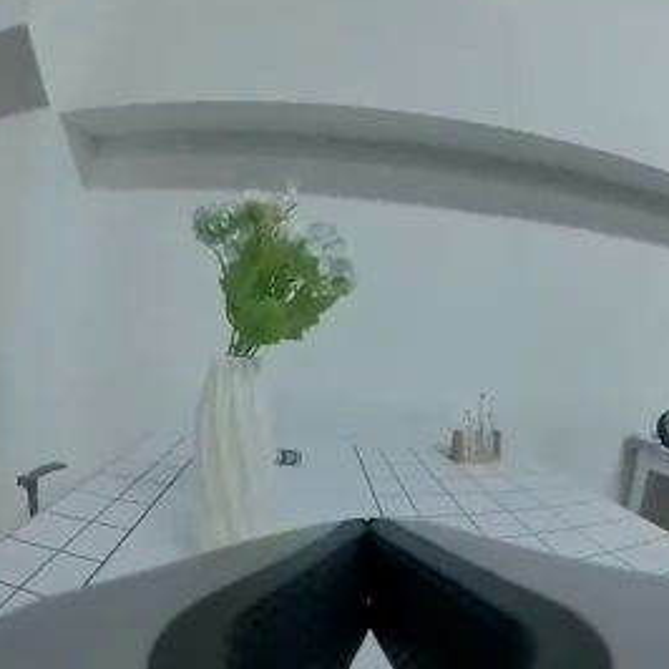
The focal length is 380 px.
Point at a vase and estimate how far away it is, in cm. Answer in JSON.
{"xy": [230, 448], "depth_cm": 30.1}
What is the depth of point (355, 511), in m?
0.485
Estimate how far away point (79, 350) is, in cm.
85.0
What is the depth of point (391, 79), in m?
0.742
